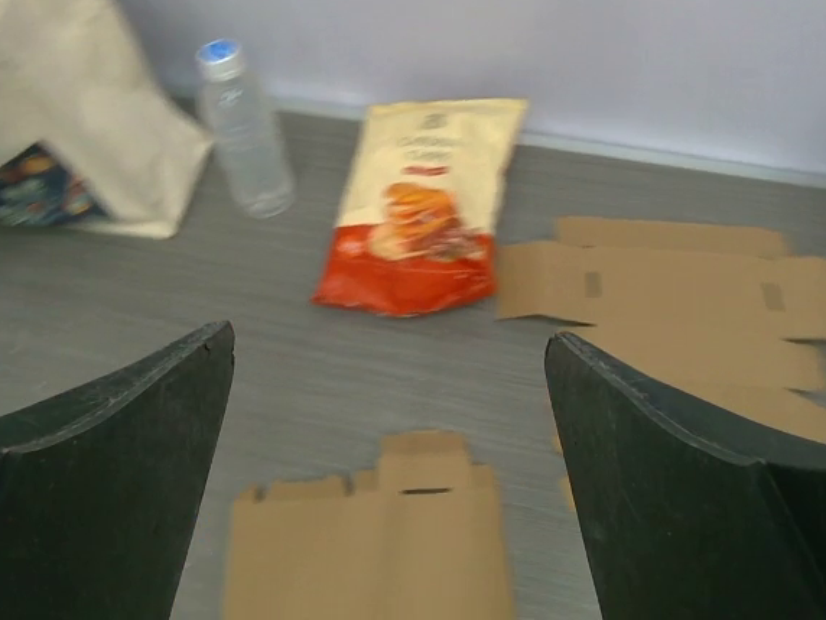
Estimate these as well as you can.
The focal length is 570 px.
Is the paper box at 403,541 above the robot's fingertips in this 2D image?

No

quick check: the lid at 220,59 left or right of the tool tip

Left

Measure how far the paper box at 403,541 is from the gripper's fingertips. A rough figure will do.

382 millimeters

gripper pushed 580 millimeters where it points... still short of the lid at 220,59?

No

